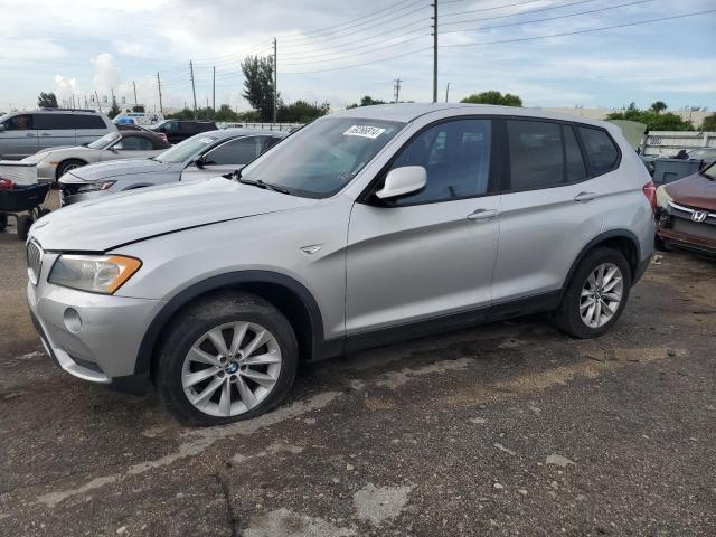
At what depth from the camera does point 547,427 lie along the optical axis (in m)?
3.23

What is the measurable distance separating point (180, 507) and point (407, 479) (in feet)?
3.41

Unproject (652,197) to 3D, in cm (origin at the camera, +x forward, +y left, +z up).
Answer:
(468, -242, 58)

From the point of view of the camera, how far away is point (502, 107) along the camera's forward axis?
4191 millimetres

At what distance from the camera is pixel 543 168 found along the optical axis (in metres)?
4.12

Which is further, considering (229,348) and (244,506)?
(229,348)

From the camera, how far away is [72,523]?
2381mm

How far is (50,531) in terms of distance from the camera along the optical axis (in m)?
2.33

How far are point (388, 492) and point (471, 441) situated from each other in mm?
654

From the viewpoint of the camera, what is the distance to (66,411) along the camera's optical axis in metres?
3.27

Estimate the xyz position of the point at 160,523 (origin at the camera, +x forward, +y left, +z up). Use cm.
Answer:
(239, 83, -107)

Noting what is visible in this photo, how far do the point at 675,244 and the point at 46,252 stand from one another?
7.08m

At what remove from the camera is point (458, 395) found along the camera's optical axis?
11.8 feet

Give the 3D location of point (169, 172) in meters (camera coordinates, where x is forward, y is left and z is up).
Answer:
(7.98, 2.63, 1.34)

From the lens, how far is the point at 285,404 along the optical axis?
3.40 meters

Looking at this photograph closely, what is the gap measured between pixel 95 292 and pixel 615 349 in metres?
3.73

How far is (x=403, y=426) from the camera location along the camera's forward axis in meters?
3.18

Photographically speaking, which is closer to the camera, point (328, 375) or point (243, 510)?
point (243, 510)

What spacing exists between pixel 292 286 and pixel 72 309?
42.5 inches

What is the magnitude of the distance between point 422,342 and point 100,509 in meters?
2.59

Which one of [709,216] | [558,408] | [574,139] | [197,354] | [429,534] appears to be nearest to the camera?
[429,534]

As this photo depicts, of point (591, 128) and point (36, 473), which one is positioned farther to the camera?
point (591, 128)

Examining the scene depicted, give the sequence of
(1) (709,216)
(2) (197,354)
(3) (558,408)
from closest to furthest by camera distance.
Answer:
1. (2) (197,354)
2. (3) (558,408)
3. (1) (709,216)
